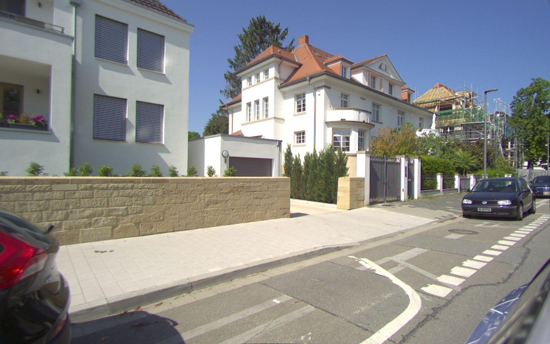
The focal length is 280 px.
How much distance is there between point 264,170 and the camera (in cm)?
1470

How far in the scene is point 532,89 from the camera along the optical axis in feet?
163

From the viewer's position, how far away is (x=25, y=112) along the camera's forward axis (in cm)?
850

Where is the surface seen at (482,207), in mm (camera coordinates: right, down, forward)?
(7500, 1325, 10085)

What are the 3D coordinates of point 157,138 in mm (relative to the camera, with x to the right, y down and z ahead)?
(-4973, -1286, 12484)

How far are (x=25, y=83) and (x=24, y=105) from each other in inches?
28.9

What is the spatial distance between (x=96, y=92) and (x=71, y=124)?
1.48 m

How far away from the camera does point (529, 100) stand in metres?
49.0

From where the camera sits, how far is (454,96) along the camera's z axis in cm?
4088

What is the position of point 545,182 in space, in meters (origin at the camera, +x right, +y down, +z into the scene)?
(18.45, 0.91, 19.15)

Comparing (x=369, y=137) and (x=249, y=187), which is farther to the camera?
(x=369, y=137)

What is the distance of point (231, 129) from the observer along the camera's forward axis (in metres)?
30.9

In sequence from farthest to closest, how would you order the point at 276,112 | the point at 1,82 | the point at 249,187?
the point at 276,112 > the point at 1,82 > the point at 249,187

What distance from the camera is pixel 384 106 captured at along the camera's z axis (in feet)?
89.1

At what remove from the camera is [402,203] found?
42.2 ft

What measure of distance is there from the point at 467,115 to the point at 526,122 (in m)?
19.5

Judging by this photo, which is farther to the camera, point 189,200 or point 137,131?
point 137,131

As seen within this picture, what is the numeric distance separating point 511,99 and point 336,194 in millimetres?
59163

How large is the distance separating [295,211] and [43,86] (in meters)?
10.2

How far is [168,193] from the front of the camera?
670 cm

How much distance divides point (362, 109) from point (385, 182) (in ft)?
30.7

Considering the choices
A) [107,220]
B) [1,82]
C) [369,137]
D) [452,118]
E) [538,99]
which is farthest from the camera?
[538,99]

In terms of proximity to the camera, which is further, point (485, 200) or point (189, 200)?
point (485, 200)
